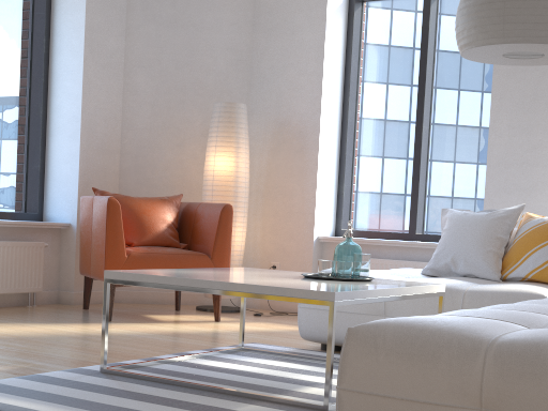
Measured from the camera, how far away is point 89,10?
6.98m

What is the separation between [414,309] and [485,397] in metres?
2.40

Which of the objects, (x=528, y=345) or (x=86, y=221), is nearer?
(x=528, y=345)

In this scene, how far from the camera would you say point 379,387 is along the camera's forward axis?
2531 millimetres

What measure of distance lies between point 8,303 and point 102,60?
1.93m

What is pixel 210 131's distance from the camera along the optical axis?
7092 mm

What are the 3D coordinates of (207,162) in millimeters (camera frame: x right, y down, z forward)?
(-497, -318, 7069)

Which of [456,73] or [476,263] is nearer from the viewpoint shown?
[476,263]

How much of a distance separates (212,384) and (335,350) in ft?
4.83

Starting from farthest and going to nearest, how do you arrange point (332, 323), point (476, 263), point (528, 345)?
1. point (476, 263)
2. point (332, 323)
3. point (528, 345)

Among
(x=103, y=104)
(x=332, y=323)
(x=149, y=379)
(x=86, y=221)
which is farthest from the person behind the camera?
(x=103, y=104)

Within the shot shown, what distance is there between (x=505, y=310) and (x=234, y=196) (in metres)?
4.05

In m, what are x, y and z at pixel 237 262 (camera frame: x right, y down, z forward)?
(-0.27, 0.43, 7.04)

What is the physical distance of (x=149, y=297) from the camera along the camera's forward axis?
7.35 metres

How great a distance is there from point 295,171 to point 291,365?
9.96 feet

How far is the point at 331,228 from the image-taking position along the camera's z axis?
7445 mm

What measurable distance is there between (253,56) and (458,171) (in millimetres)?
1839

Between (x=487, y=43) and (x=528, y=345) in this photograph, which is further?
(x=487, y=43)

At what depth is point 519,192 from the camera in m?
6.42

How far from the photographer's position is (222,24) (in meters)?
7.52

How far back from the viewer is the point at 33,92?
7.12 metres

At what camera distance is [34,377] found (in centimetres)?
374

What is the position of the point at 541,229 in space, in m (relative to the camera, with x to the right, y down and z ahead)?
(1.44, 0.13, 5.18)
